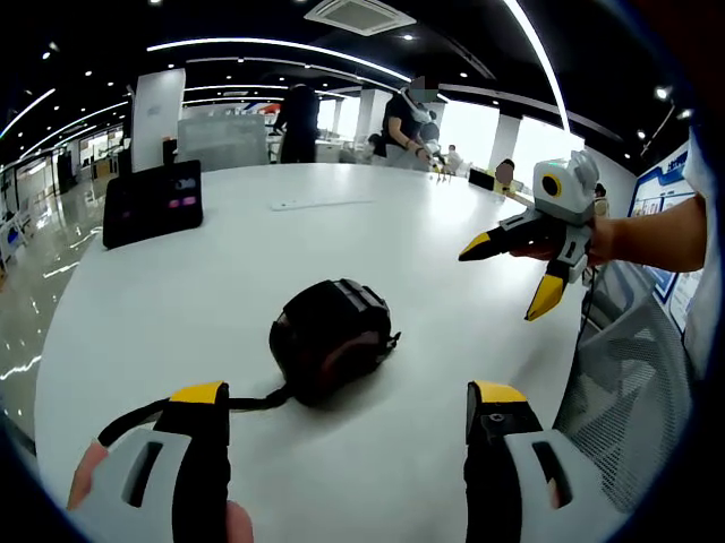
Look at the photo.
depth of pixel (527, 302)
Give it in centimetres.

33.5 centimetres

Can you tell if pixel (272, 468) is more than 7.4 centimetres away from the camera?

yes

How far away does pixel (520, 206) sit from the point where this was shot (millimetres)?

1365 millimetres

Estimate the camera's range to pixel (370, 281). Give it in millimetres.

322 millimetres

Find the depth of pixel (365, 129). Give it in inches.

209.7 inches

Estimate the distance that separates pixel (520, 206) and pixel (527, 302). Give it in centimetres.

145.6 centimetres

